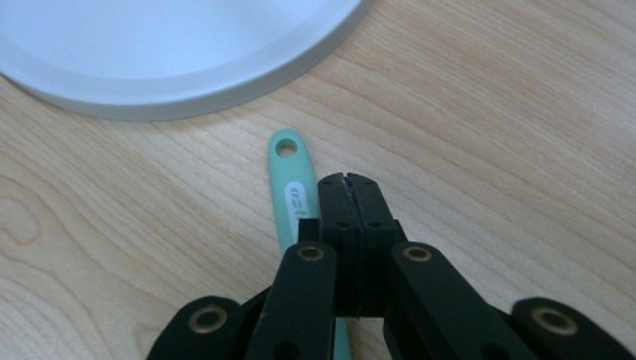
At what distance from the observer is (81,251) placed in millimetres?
117

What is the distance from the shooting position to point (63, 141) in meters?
0.131

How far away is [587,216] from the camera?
11.7 cm

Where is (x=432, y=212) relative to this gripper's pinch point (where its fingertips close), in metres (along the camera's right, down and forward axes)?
(0.033, 0.005, 0.006)

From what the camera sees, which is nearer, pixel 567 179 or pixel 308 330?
pixel 308 330

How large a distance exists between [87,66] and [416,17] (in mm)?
141

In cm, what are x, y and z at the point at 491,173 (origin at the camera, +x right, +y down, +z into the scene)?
(6.6, -0.2, 12.2)

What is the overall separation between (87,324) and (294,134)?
0.318 feet

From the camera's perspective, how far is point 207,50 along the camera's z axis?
132 millimetres

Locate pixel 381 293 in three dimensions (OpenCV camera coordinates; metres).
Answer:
(0.015, 0.027, 0.077)

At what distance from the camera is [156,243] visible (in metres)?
0.118

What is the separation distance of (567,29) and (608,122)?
0.046m

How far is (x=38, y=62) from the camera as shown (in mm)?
132

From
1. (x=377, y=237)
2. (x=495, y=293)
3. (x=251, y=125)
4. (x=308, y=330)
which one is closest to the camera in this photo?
(x=308, y=330)

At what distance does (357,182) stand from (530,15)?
0.400 ft

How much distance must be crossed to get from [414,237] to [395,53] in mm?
79

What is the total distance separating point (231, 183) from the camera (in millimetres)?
124

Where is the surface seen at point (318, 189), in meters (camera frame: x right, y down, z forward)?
(0.000, 0.003, 0.097)

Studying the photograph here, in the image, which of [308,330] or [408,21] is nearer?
[308,330]

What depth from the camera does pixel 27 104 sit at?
13.7 centimetres

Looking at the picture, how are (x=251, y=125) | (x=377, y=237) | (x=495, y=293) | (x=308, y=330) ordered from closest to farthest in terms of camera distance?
(x=308, y=330) → (x=377, y=237) → (x=495, y=293) → (x=251, y=125)

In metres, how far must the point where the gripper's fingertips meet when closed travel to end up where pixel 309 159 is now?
0.021

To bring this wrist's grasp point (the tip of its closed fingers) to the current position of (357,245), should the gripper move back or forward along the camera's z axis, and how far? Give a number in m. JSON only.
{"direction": "back", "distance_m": 0.035}

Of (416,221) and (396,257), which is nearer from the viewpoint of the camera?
(396,257)

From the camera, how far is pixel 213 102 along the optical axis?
129mm

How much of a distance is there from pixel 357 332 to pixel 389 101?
8.7 cm

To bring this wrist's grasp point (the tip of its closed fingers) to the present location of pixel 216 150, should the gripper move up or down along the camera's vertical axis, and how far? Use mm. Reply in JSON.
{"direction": "up", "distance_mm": 18}
